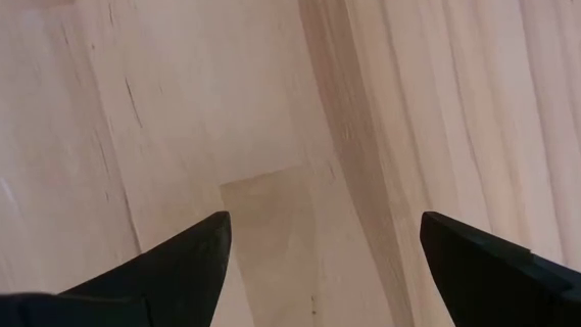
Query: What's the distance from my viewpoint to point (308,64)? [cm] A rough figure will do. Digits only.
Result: 19
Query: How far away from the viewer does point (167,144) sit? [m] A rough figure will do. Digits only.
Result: 0.17
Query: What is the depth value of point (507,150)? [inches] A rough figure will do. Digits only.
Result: 8
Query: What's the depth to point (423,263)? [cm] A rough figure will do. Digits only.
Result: 20
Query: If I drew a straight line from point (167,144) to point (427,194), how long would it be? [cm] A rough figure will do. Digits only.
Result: 15
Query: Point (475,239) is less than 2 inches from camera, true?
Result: No.
